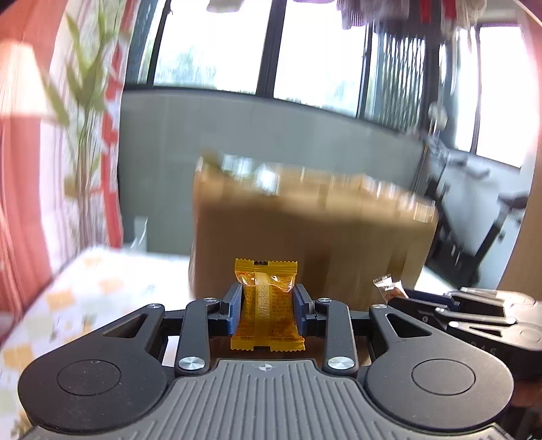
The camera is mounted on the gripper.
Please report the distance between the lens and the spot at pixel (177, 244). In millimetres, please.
approximately 1519 millimetres

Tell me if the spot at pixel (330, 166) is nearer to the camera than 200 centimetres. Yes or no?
yes

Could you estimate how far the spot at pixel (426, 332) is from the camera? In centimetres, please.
approximately 6.9 centimetres

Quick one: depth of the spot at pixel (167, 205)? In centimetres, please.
approximately 141.5 centimetres

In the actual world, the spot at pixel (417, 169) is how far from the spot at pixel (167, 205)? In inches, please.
approximately 74.9 inches

